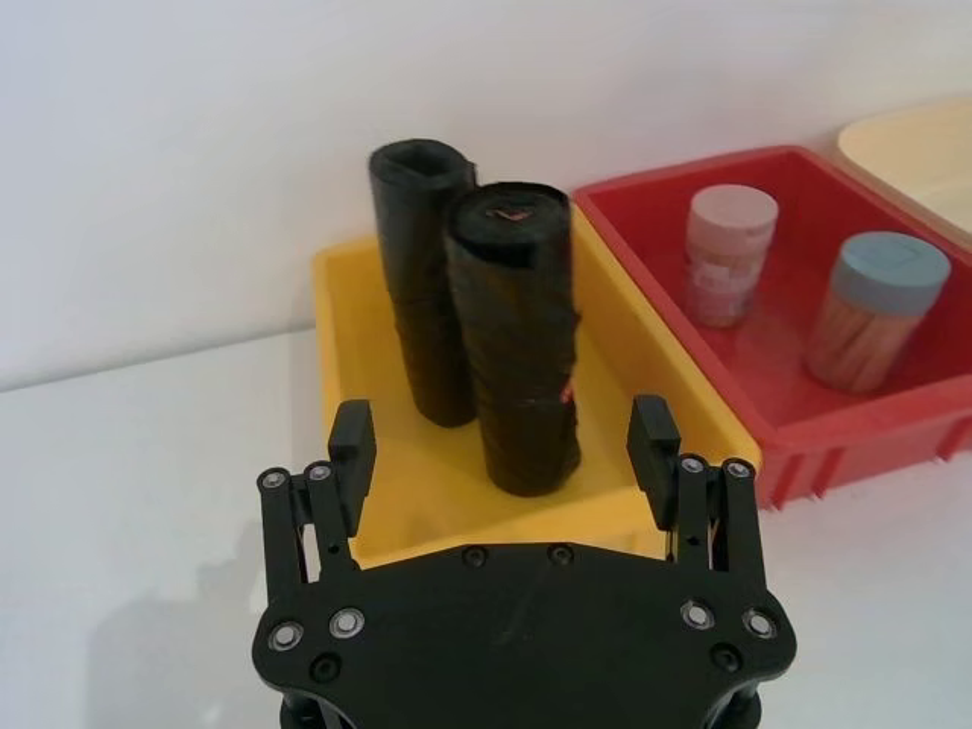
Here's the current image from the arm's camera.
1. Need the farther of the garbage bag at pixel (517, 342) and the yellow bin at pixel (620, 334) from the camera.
The yellow bin
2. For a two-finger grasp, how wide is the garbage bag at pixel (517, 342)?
1.8 in
